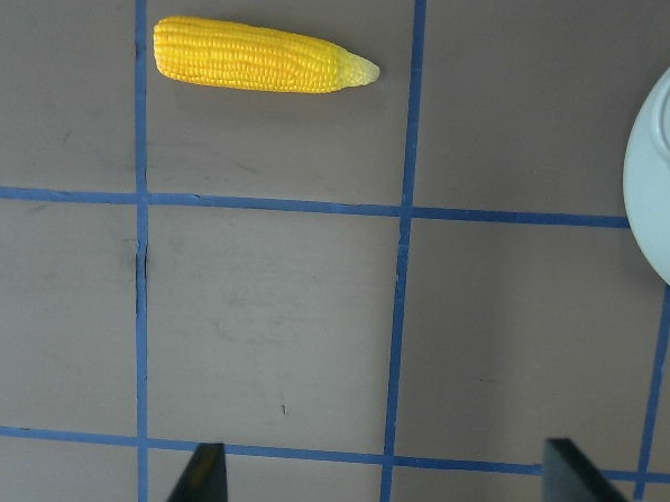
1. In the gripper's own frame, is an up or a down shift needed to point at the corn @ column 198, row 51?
Up
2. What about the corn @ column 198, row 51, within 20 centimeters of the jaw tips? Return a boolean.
False
